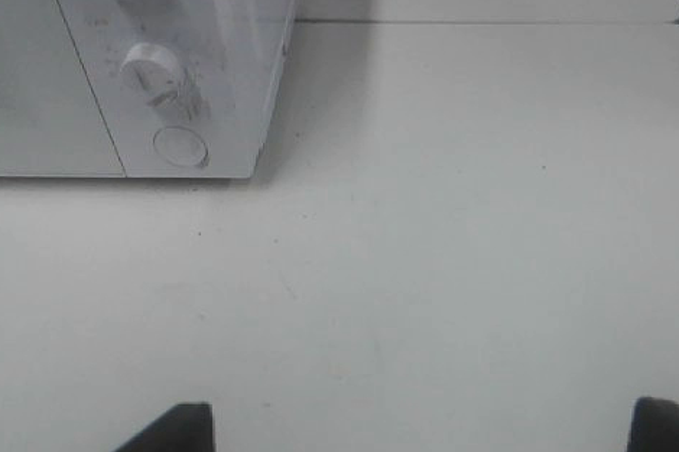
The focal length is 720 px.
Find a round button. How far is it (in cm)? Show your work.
Pixel: (181, 148)
Opposite edges: (155, 146), (205, 146)
Span in the image = 205 − 155 = 50 px
True span ≈ 3.5 cm
Depth = focal length × true span ÷ span in the image = 720 × 3.5 ÷ 50 = 50.4 cm
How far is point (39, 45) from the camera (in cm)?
45.2
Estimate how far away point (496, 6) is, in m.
0.731
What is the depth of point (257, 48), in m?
0.540
